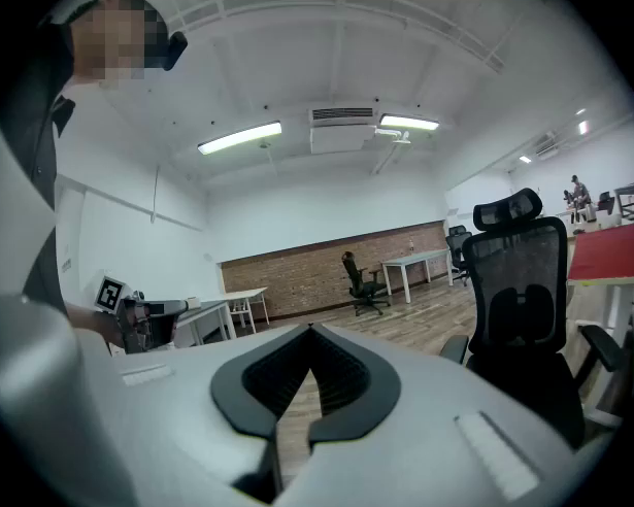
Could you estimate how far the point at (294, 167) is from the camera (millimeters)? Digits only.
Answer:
2766
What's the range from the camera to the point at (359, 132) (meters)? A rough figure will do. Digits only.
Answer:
1.73
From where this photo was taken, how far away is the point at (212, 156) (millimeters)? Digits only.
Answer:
2046
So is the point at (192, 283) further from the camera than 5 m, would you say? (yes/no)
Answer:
No.
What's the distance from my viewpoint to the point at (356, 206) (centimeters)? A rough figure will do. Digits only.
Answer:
285
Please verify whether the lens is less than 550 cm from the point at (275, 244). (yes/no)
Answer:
Yes.
